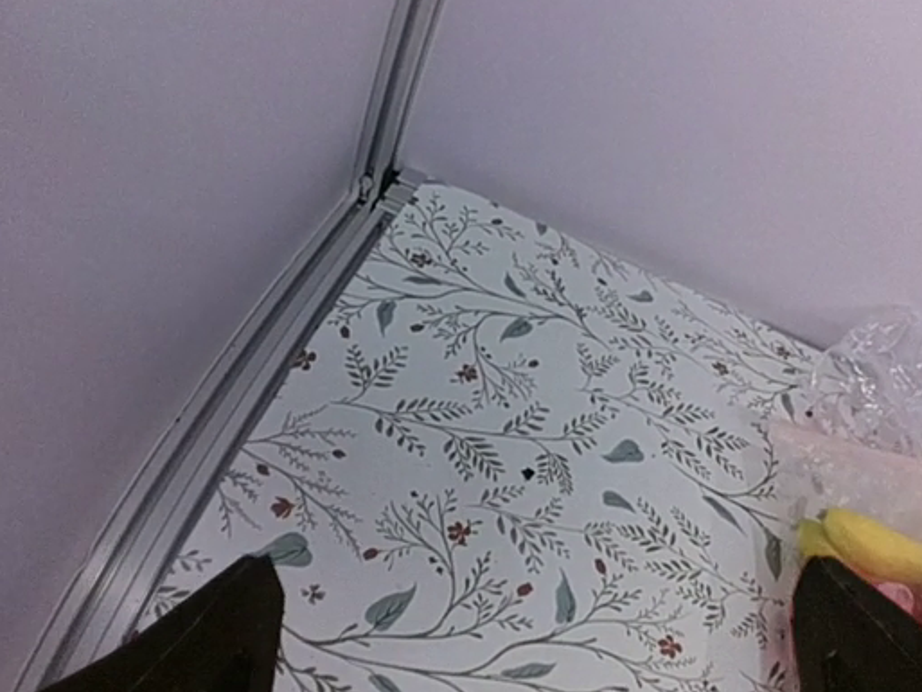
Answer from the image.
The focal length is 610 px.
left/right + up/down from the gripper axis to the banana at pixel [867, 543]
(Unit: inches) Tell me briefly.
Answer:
Go 8.2 in right and 7.8 in down.
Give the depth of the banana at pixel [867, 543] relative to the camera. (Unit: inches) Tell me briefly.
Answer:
It's 12.9 in away.
